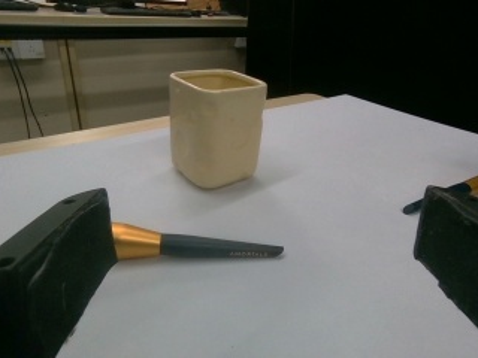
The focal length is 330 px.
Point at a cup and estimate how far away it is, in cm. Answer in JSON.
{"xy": [217, 96], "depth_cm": 29.3}
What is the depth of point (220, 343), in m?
0.198
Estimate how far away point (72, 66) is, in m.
1.330
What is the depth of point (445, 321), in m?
0.223
